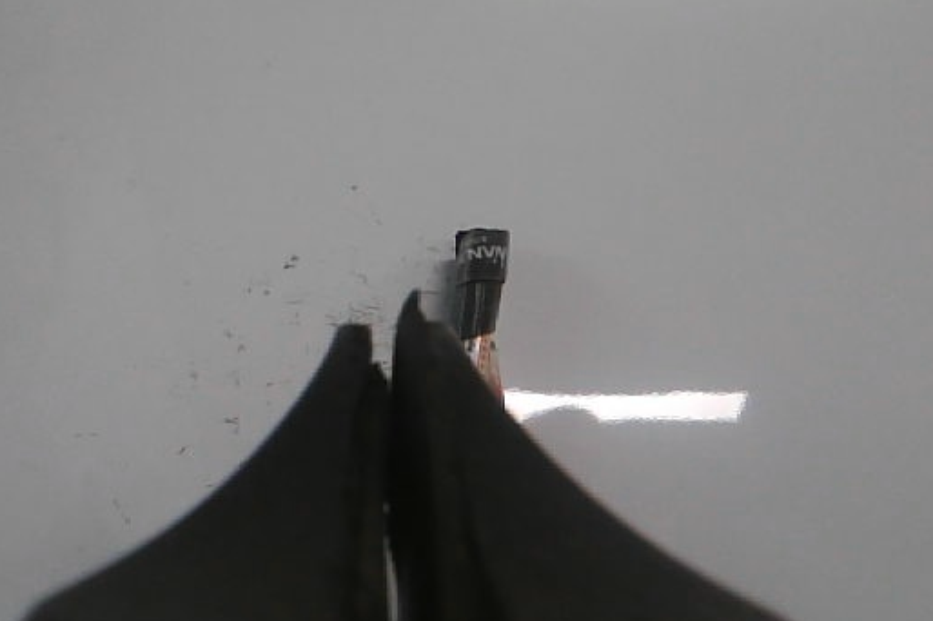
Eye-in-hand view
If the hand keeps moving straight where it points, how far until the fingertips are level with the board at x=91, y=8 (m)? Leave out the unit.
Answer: 0.307
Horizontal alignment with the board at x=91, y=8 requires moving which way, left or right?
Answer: left
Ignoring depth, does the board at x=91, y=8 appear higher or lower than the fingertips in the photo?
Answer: higher
